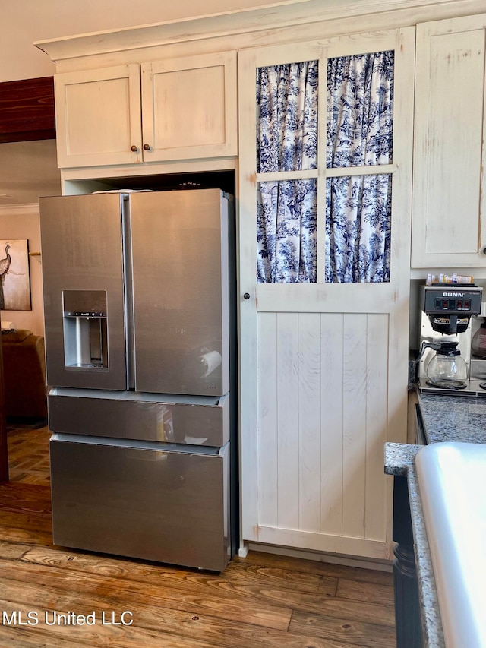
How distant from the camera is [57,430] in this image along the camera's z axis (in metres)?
2.30

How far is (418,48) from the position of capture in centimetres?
184

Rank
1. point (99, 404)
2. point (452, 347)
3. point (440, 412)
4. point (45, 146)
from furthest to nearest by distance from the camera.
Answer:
point (45, 146), point (99, 404), point (452, 347), point (440, 412)

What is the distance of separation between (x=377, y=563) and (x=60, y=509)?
4.91ft

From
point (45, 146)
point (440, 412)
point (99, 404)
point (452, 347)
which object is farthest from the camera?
point (45, 146)

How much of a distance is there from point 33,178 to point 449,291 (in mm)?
4423

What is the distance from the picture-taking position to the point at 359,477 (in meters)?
2.07

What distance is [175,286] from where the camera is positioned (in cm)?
208

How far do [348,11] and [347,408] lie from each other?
1.59 meters

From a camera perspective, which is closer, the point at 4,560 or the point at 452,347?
the point at 452,347

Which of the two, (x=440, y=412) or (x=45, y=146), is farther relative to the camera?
(x=45, y=146)

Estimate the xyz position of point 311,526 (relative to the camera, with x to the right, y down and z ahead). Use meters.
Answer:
(0.30, 0.90, 2.14)

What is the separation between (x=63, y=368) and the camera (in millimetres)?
2262

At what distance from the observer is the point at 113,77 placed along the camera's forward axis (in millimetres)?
2186

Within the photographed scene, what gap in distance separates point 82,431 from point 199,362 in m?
0.68

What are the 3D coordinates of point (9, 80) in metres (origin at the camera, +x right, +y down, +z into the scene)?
(-1.33, -1.38, 2.75)

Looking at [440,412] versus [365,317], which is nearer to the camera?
[440,412]

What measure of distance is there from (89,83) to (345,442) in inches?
77.9

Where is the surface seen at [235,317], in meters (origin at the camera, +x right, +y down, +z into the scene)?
(-0.03, -0.03, 2.22)

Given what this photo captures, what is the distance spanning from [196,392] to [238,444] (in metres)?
0.37

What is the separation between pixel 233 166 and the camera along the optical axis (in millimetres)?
2131

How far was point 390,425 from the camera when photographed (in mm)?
2025

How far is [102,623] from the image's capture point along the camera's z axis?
6.10 feet
